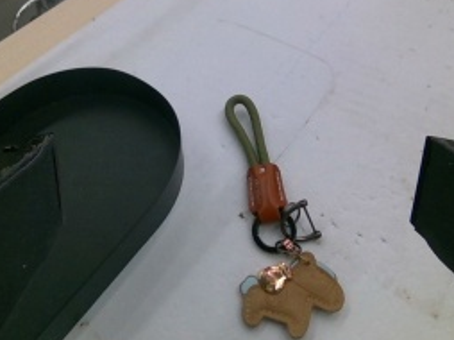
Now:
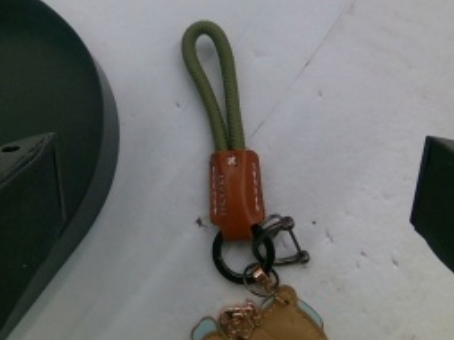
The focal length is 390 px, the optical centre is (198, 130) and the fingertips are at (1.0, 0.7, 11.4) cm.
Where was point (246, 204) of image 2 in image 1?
[274, 196]
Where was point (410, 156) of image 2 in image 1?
[383, 173]
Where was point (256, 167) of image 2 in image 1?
[279, 174]
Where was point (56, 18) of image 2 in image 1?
[148, 90]
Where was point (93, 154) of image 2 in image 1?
[168, 172]
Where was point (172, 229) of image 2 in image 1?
[222, 221]
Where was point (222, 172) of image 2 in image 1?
[256, 177]
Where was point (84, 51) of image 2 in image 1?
[167, 106]
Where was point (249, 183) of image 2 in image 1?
[274, 183]
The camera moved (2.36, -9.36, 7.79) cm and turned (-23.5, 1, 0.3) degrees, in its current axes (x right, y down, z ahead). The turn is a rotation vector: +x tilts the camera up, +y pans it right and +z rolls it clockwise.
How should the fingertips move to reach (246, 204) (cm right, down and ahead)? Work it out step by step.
In image 1: (274, 196)
Lens distortion: small
Corrected for the turn = (274, 196) rotated by (23.5, -1, -0.3) degrees = (268, 33)
Parallax in y = 33 - 204 = -171 px
Pixels from centre = 33 - 130 = -97 px
Depth = (focal length · move down - pixels from centre · move ahead) / parallax = (390 · (-9.36) - (-97) · 7.79) / (-171) = (-3650.4 - (-755.63)) / (-171) = -2894.77 / (-171) = 16.9 cm
Right of the camera = (x - centre x) · depth / focal length = (246 - 198) · 16.9 / 390 = 2.1 cm
Down from the camera = (y - centre y) · depth / focal length = (204 - 130) · 16.9 / 390 = 3.2 cm
From the fingertips = (right, down, depth) - fingertips = (2.1, 3.2, 16.9) - (1.0, 0.7, 11.4) = (1.1, 2.5, 5.5) cm
Between the fingers? no
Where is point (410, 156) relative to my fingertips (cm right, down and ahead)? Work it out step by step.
In image 1: (383, 173)
Lens distortion: small
Corrected for the turn = (383, 173) rotated by (23.5, -1, -0.3) degrees = (382, 9)
Parallax in y = 9 - 156 = -147 px
Pixels from centre = 9 - 130 = -121 px
Depth = (focal length · move down - pixels from centre · move ahead) / parallax = (390 · (-9.36) - (-121) · 7.79) / (-147) = (-3650.4 - (-942.59)) / (-147) = -2707.81 / (-147) = 18.4 cm
Right of the camera = (x - centre x) · depth / focal length = (410 - 198) · 18.4 / 390 = 10.0 cm
Down from the camera = (y - centre y) · depth / focal length = (156 - 130) · 18.4 / 390 = 1.2 cm
From the fingertips = (right, down, depth) - fingertips = (10.0, 1.2, 18.4) - (1.0, 0.7, 11.4) = (9.0, 0.5, 7.0) cm
Between the fingers? no
